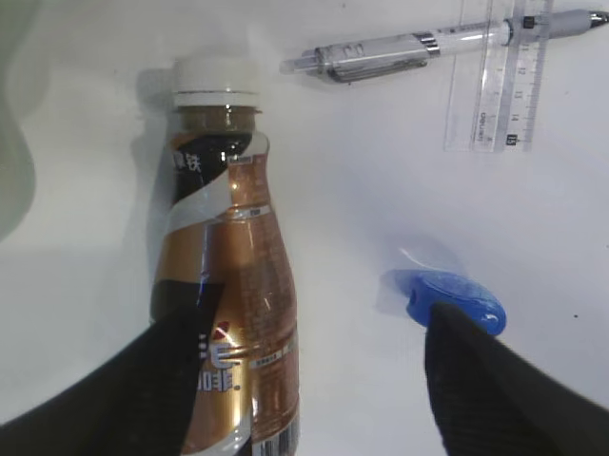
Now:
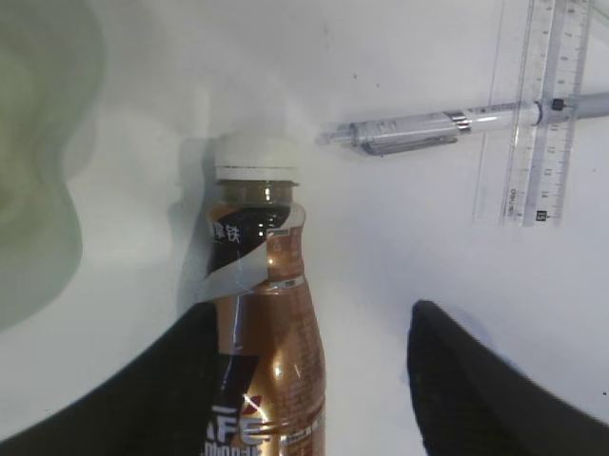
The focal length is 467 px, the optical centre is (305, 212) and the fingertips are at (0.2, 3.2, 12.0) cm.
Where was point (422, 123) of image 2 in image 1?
[390, 45]
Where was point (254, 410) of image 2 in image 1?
[222, 336]
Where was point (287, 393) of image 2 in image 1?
[255, 318]
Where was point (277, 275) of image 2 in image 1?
[241, 203]
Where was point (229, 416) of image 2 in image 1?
[199, 342]
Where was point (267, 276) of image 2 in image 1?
[231, 204]
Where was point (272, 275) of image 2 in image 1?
[236, 204]
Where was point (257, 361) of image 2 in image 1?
[223, 288]
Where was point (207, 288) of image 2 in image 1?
[172, 219]
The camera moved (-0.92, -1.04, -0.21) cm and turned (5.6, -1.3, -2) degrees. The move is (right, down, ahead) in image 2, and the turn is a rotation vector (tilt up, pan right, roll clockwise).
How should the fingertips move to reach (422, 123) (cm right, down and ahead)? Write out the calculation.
Match in image 1: (390, 45)
Lens distortion: small
Corrected for the turn = (390, 45) rotated by (-5.6, 1.3, 2) degrees = (403, 97)
Disparity in y = 97 - 123 = -26 px
Pixels from centre = 97 - 212 = -115 px
Depth = (focal length * move down - pixels from centre * move ahead) / disparity = (467 * (-1.04) - (-115) * (-0.21)) / (-26) = (-485.68 - 24.15) / (-26) = -509.83 / (-26) = 19.6 cm
Right of the camera = (x - centre x) * depth / focal length = (422 - 305) * 19.6 / 467 = 4.9 cm
Down from the camera = (y - centre y) * depth / focal length = (123 - 212) * 19.6 / 467 = -3.7 cm
From the fingertips = (right, down, depth) - fingertips = (4.9, -3.7, 19.6) - (0.2, 3.2, 12.0) = (4.7, -6.9, 7.6) cm
Between the fingers? no
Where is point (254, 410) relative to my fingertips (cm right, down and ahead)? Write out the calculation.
Match in image 1: (222, 336)
Lens distortion: small
Corrected for the turn = (222, 336) rotated by (-5.6, 1.3, 2) degrees = (225, 383)
Disparity in x = 225 - 254 = -29 px
Pixels from centre = 225 - 305 = -80 px
Depth = (focal length * move right - pixels from centre * move ahead) / disparity = (467 * (-0.92) - (-80) * (-0.21)) / (-29) = (-429.64 - 16.8) / (-29) = -446.44 / (-29) = 15.4 cm
Right of the camera = (x - centre x) * depth / focal length = (254 - 305) * 15.4 / 467 = -1.7 cm
Down from the camera = (y - centre y) * depth / focal length = (410 - 212) * 15.4 / 467 = 6.5 cm
From the fingertips = (right, down, depth) - fingertips = (-1.7, 6.5, 15.4) - (0.2, 3.2, 12.0) = (-1.9, 3.3, 3.4) cm
Between the fingers? no
